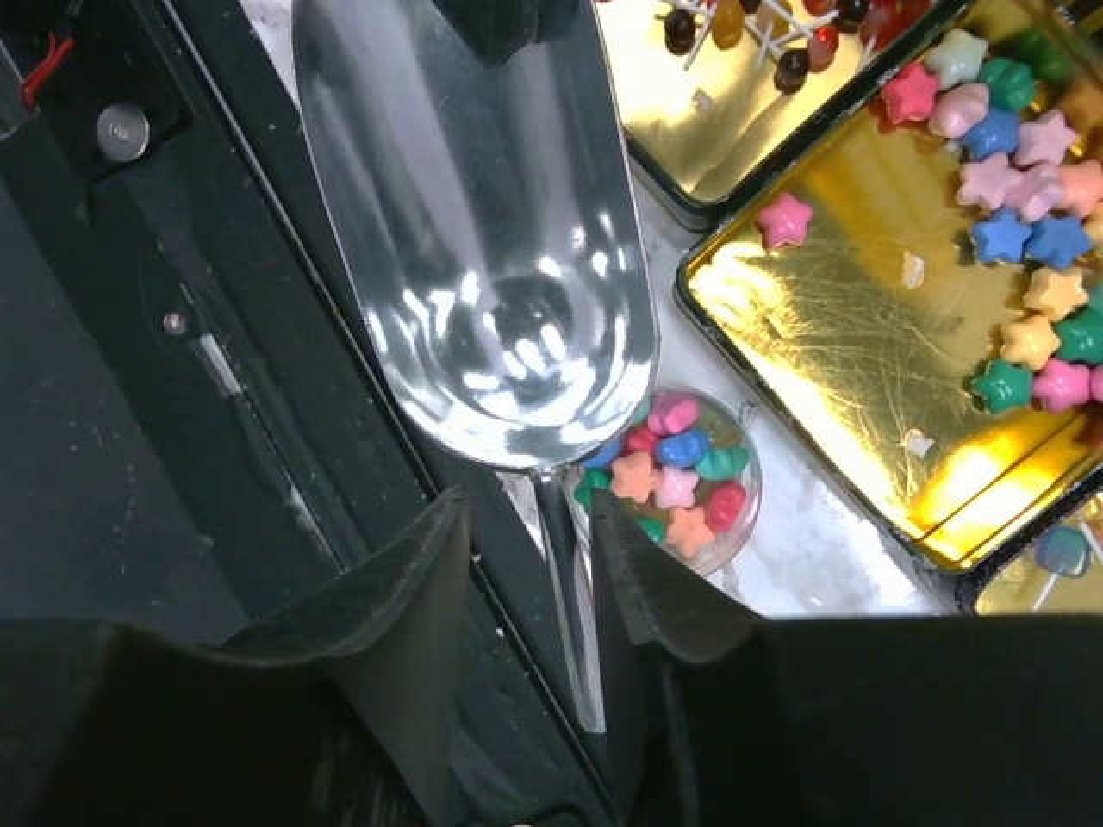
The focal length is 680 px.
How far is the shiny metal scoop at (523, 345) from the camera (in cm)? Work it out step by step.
Physical size ≈ 5.7 cm
Opposite edges: (387, 375), (653, 318)
Size in pixels = √((653 − 387)² + (375 − 318)²) = 272 px
Depth = focal length × physical size ÷ size in pixels = 680 × 5.7 ÷ 272 = 14.2 cm
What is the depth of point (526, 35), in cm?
11.8
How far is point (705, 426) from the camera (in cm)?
30.0
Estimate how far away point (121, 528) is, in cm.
37.3
